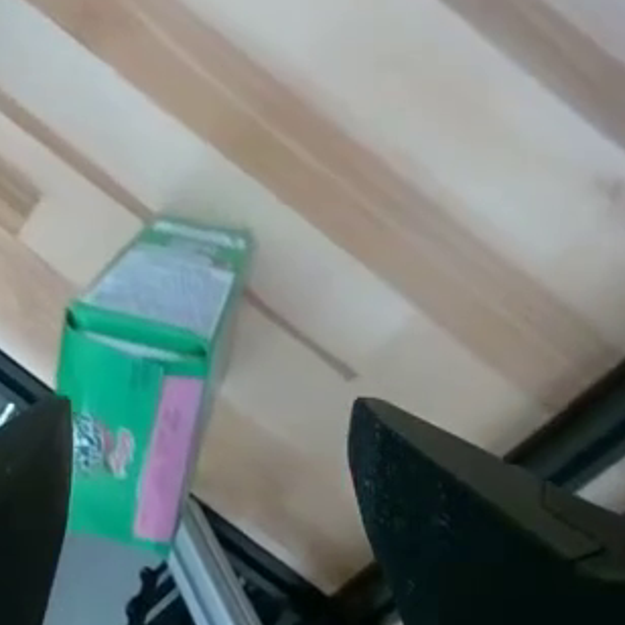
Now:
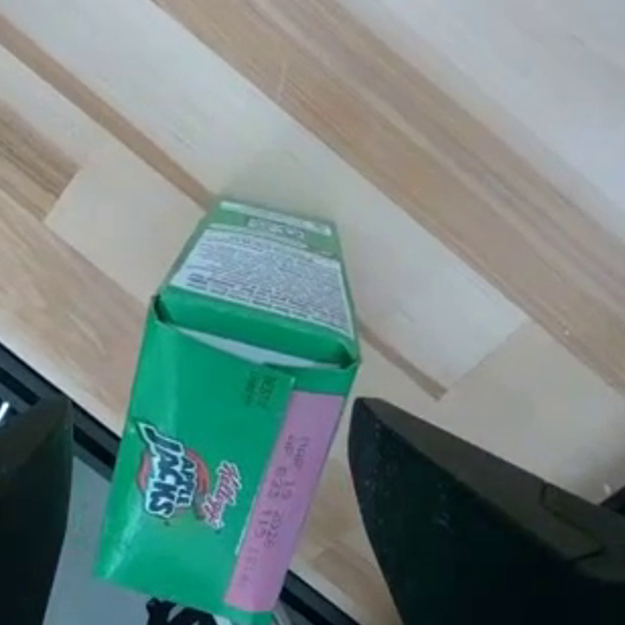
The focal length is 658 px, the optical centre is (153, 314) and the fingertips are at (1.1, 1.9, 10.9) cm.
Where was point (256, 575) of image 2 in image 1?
[153, 512]
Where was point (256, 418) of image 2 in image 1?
[141, 397]
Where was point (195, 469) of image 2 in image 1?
[102, 434]
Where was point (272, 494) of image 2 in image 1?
[158, 451]
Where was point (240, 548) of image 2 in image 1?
[139, 493]
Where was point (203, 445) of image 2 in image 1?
[105, 416]
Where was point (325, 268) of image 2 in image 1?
[217, 280]
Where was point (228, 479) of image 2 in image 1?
[126, 441]
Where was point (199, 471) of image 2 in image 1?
[105, 436]
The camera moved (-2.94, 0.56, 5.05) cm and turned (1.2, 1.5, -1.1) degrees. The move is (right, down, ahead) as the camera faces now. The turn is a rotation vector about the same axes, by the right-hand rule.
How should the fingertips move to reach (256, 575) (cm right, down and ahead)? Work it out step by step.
In image 1: (153, 512)
Lens distortion: small
Without the rotation = (153, 512) rotated by (-1.2, -1.5, 1.1) degrees = (132, 527)
Disparity in x = 132 - 256 = -124 px
Pixels from centre = 132 - 153 = -21 px
Depth = (focal length × move right - pixels from centre × move ahead) / disparity = (658 × (-2.94) - (-21) × 5.05) / (-124) = (-1934.52 - (-106.05)) / (-124) = -1828.47 / (-124) = 14.7 cm
Right of the camera = (x - centre x) × depth / focal length = (256 - 153) × 14.7 / 658 = 2.3 cm
Down from the camera = (y - centre y) × depth / focal length = (575 - 314) × 14.7 / 658 = 5.8 cm
Offset = (right, down, depth) - fingertips = (2.3, 5.8, 14.7) - (1.1, 1.9, 10.9) = (1.2, 3.9, 3.8) cm
Between the fingers? no
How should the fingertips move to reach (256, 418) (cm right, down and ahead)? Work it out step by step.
In image 1: (141, 397)
Lens distortion: small
Without the rotation = (141, 397) rotated by (-1.2, -1.5, 1.1) degrees = (122, 411)
Disparity in x = 122 - 256 = -134 px
Pixels from centre = 122 - 153 = -31 px
Depth = (focal length × move right - pixels from centre × move ahead) / disparity = (658 × (-2.94) - (-31) × 5.05) / (-134) = (-1934.52 - (-156.55)) / (-134) = -1777.97 / (-134) = 13.3 cm
Right of the camera = (x - centre x) × depth / focal length = (256 - 153) × 13.3 / 658 = 2.1 cm
Down from the camera = (y - centre y) × depth / focal length = (418 - 314) × 13.3 / 658 = 2.1 cm
Offset = (right, down, depth) - fingertips = (2.1, 2.1, 13.3) - (1.1, 1.9, 10.9) = (1.0, 0.2, 2.4) cm
Between the fingers? no
